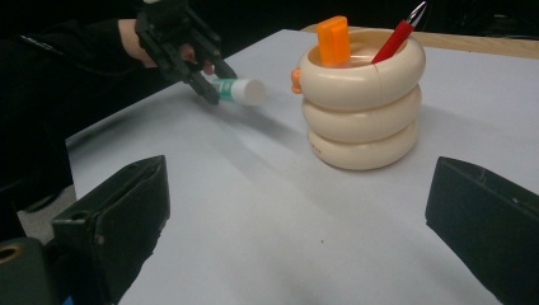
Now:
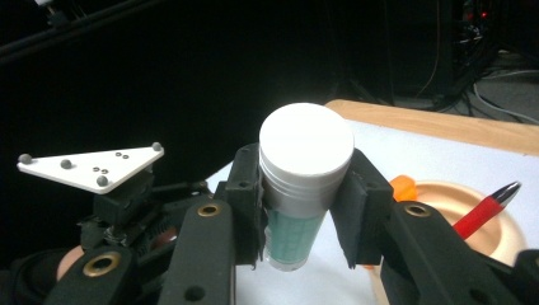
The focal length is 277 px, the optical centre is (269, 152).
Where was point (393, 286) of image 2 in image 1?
on the gripper
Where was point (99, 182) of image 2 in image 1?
moved
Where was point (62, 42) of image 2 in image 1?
out of view
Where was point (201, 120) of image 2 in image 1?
hidden
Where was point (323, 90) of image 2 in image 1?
hidden
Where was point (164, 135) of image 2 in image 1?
hidden
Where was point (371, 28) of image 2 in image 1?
out of view
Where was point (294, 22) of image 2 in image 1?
out of view
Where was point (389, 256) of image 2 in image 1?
on the gripper
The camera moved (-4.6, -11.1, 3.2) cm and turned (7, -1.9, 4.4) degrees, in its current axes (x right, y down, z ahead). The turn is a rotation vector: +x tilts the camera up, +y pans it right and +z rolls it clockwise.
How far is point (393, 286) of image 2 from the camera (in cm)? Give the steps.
In image 1: it moves with the camera, so can't triangulate
Depth ~ 6.9 cm
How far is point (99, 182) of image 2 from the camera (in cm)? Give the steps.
In image 1: it moved, so can't triangulate
Depth ~ 19.0 cm
